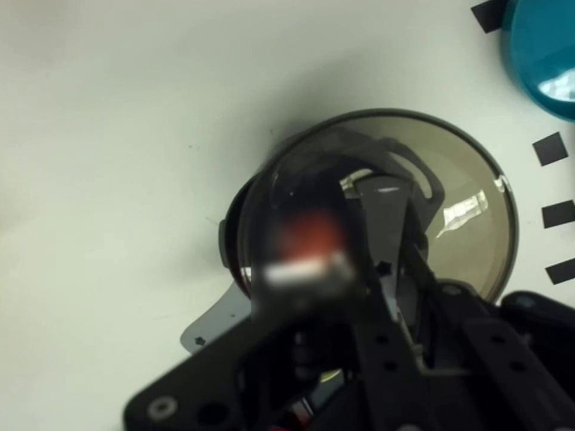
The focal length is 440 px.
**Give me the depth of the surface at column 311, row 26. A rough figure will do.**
0.27m

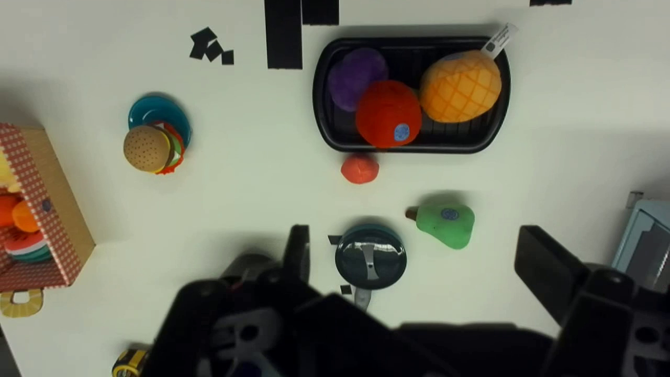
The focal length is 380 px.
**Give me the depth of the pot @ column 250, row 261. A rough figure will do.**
0.62m

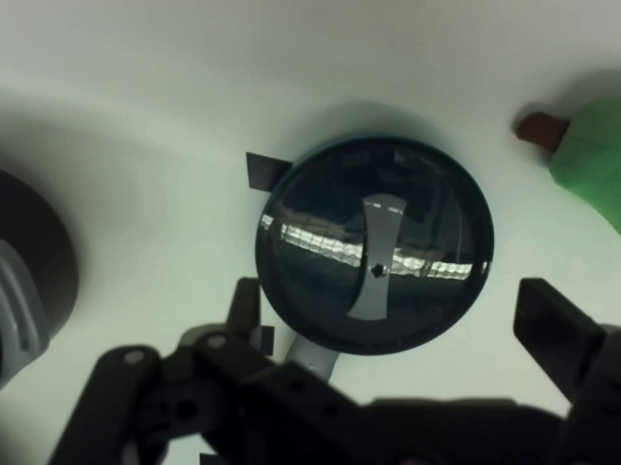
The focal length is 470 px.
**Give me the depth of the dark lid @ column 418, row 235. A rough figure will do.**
0.22m

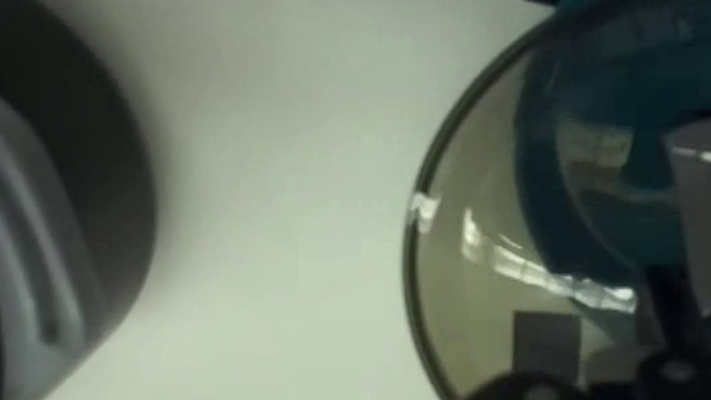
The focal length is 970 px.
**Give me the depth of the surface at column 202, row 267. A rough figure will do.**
0.26m

